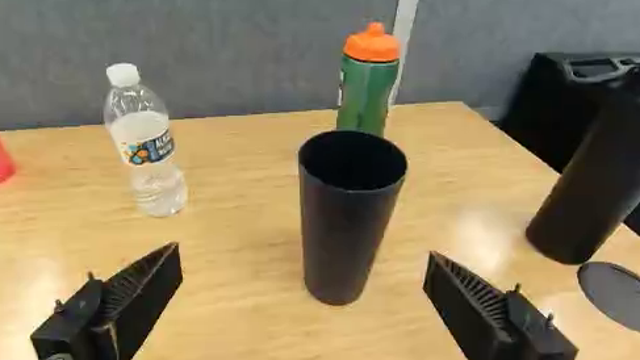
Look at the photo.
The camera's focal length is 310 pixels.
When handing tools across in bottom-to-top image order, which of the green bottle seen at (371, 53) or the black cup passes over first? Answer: the black cup
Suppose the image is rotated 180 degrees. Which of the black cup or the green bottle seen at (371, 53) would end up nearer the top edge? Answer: the black cup
